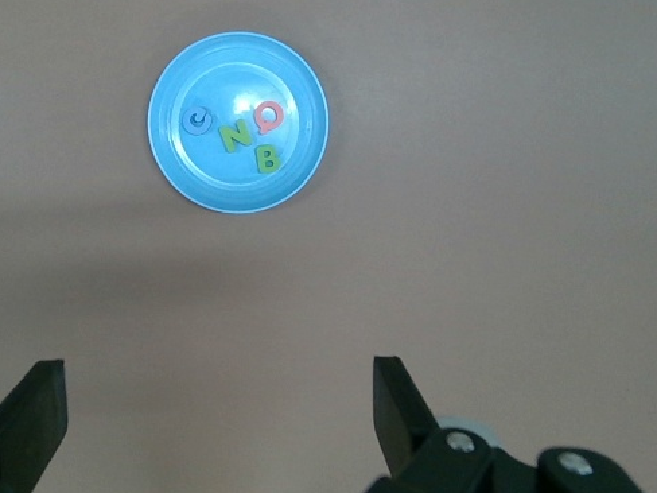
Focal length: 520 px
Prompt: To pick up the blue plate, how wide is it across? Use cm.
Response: Roughly 19.9 centimeters.

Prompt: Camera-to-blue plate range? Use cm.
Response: Approximately 58.2 centimeters.

